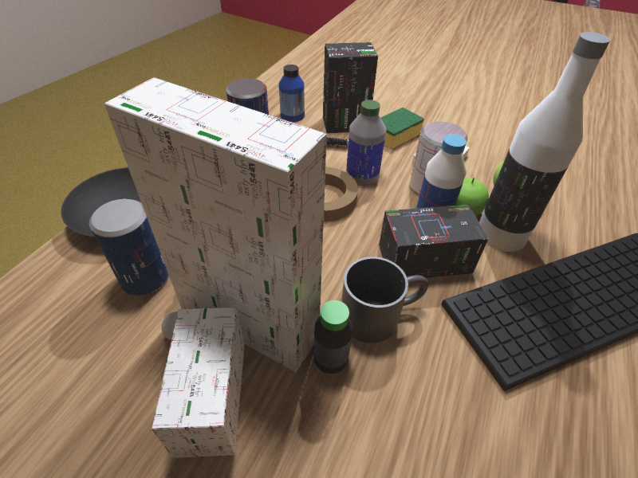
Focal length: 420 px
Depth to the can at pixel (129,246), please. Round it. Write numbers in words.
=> twenty inches
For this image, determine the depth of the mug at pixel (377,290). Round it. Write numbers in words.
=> twenty-two inches
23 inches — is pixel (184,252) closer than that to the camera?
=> yes
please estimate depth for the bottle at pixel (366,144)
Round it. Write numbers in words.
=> twenty-seven inches
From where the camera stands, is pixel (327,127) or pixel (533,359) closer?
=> pixel (533,359)
